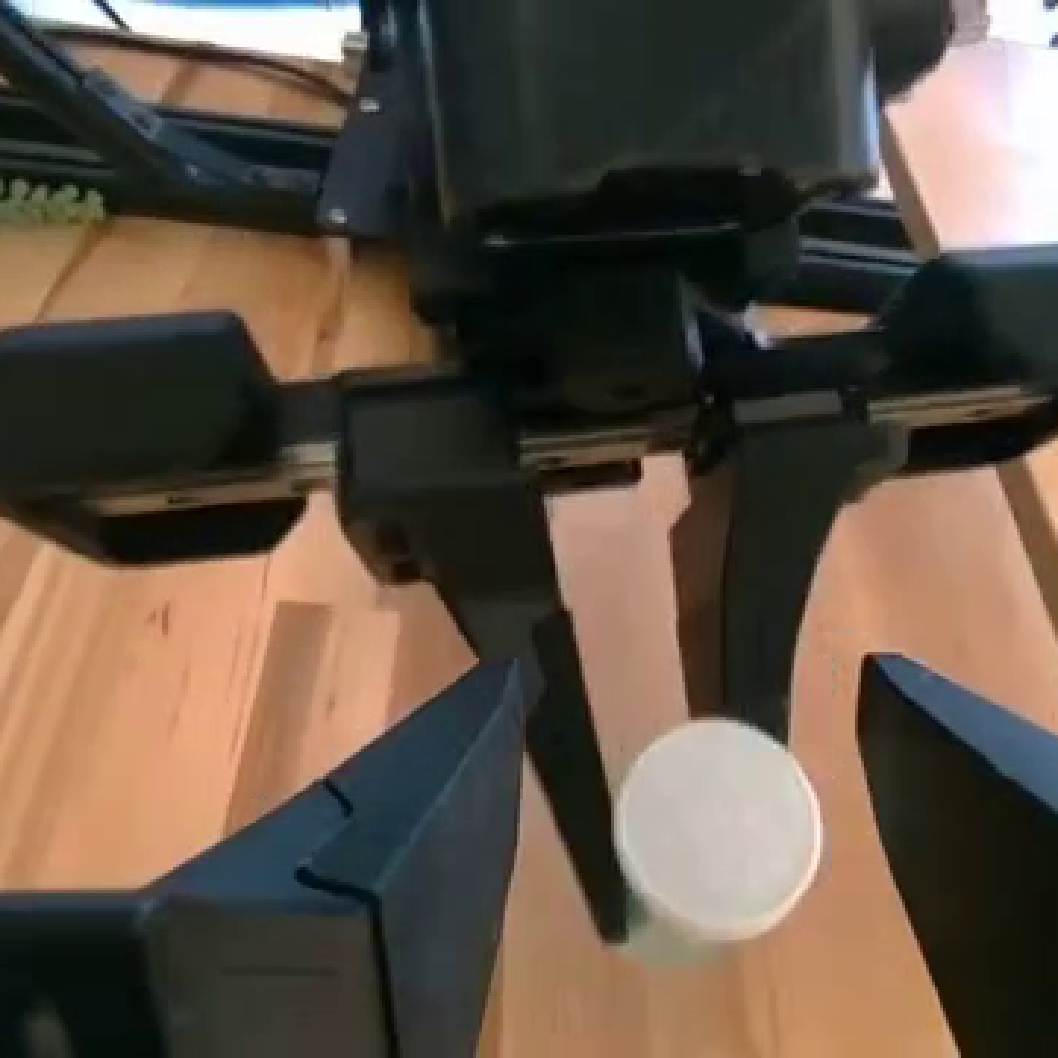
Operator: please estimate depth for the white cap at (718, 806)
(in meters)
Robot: Close to 0.122 meters.
